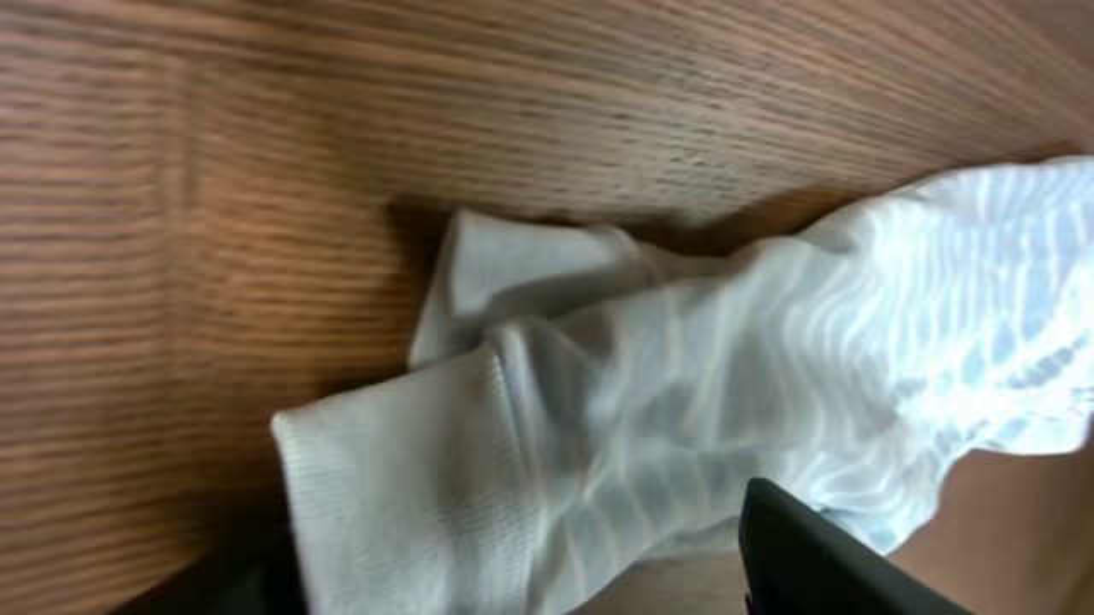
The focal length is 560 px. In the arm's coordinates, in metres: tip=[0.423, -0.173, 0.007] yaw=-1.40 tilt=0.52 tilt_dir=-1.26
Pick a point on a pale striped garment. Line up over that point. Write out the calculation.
Pale striped garment: pixel (867, 349)
Spot straight below the gripper: (527, 485)
Error right in the image ≈ 0.110 m
Error up in the image ≈ -0.002 m
Image right, in the arm's axes = (cos(yaw), sin(yaw)) = (cos(-1.40), sin(-1.40)) = (0.170, -0.985)
Image up, in the arm's axes = (-sin(yaw), cos(yaw)) = (0.985, 0.170)
Move = error right × image right + error up × image up = 0.110 × (0.170, -0.985) + (-0.002) × (0.985, 0.170) = (0.017, -0.109) m
Target = tip + move = (0.423, -0.173) + (0.017, -0.109) = (0.440, -0.282) m
Distance to move = √(0.017² + (-0.109)²) = 0.110 m
Lined up already (within 0.02 m)? 0.110 ≥ 0.02, so no
